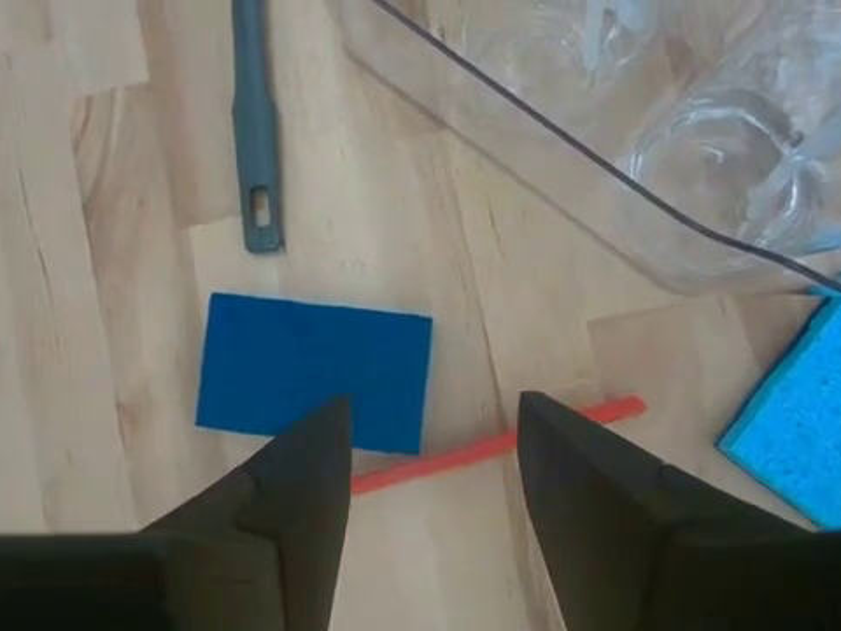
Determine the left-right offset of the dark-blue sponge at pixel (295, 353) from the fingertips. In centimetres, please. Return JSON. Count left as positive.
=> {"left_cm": 5.3}
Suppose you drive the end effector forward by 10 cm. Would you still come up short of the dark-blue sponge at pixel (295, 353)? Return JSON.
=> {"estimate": true}
